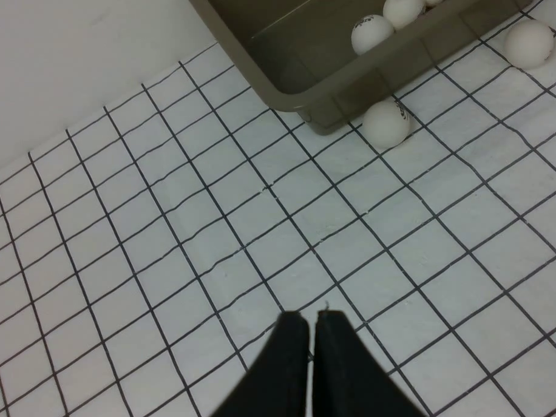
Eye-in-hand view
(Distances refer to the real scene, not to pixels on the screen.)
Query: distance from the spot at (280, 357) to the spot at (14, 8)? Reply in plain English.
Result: roughly 502 mm
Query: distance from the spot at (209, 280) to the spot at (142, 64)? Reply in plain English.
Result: roughly 263 mm
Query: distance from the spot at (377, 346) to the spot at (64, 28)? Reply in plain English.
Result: roughly 403 mm
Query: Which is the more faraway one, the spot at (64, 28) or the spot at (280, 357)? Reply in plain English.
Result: That would be the spot at (64, 28).
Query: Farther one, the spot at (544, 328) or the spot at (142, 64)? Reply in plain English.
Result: I think the spot at (142, 64).
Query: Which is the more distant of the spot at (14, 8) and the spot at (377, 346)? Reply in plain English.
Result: It's the spot at (14, 8).
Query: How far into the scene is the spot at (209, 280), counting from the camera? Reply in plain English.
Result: Maybe 464 mm.
